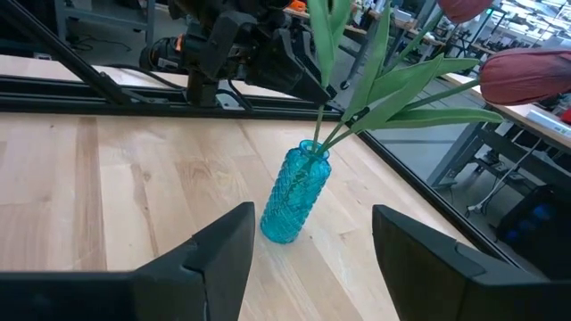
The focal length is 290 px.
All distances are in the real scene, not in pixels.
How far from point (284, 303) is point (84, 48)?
2812mm

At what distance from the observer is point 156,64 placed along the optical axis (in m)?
1.518

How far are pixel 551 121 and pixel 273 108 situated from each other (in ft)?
6.057

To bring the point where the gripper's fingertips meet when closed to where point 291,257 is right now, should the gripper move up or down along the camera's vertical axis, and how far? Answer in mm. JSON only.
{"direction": "down", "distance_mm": 99}

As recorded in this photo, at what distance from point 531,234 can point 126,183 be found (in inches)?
102.21

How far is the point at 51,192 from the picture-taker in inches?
12.59

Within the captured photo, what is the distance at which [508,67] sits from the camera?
16.6 centimetres

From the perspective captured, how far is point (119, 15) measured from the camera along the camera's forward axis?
7.564 feet

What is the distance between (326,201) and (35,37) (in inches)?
17.93

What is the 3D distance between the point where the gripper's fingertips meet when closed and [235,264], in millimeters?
40

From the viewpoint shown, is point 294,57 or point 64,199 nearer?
point 294,57

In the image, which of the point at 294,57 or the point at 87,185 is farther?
the point at 87,185

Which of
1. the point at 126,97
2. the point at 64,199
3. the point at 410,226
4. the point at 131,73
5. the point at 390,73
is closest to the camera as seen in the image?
the point at 410,226

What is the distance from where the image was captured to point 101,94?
44.7cm

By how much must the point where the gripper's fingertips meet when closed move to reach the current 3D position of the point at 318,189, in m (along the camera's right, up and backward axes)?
(0.025, -0.012, -0.215)

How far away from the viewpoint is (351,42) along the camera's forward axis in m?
3.867

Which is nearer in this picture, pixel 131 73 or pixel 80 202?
pixel 80 202

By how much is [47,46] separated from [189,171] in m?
0.244

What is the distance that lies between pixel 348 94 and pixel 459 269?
3758mm

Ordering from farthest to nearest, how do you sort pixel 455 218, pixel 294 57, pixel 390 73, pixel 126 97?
pixel 455 218
pixel 126 97
pixel 294 57
pixel 390 73

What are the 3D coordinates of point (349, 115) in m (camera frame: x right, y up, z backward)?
(0.059, 0.044, -0.270)

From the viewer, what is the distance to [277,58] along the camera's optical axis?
0.267m

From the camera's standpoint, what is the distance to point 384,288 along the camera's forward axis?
1.185 feet

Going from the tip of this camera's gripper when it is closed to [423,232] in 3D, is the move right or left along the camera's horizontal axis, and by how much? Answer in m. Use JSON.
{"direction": "right", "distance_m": 0.027}

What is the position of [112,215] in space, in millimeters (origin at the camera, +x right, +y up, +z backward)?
(-196, -60, -321)

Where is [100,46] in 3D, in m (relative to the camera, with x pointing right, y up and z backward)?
(-1.584, 0.981, -2.421)

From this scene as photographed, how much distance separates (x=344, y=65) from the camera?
412.3cm
